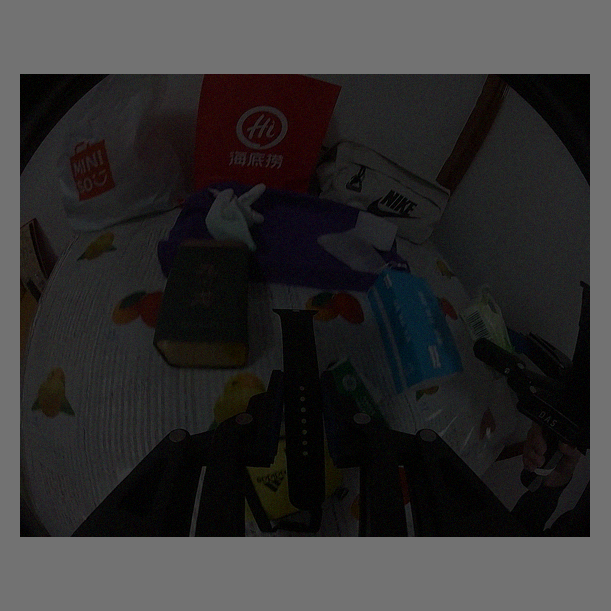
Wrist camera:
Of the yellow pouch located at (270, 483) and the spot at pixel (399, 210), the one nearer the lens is the yellow pouch located at (270, 483).
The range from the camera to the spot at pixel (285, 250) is 0.31 meters.
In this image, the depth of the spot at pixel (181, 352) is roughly 0.16 meters.
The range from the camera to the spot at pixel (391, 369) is 0.26 meters.
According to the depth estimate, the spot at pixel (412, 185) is 0.39 meters from the camera.
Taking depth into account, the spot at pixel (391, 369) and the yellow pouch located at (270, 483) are 0.20 meters apart.
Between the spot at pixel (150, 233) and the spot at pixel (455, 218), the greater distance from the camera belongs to the spot at pixel (455, 218).
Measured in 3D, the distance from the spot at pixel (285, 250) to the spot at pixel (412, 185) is 0.36 meters.
